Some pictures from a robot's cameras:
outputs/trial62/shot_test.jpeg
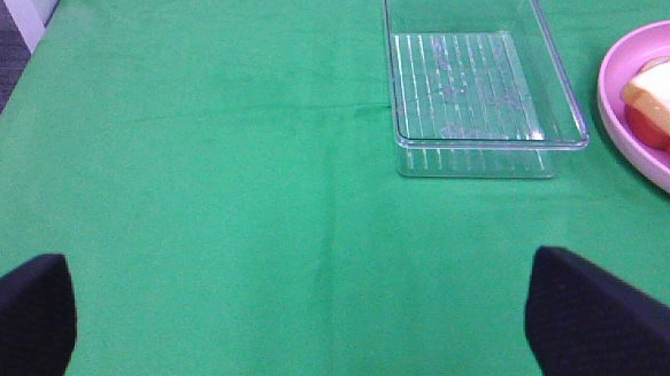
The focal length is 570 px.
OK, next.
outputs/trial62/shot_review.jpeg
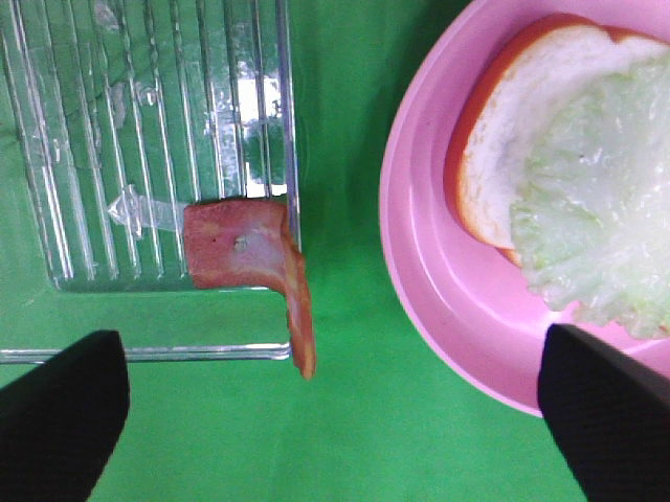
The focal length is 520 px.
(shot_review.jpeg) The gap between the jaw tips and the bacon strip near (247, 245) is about 0.128 meters.
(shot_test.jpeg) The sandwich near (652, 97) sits 0.450 meters from the camera.
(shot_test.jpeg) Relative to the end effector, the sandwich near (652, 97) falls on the right.
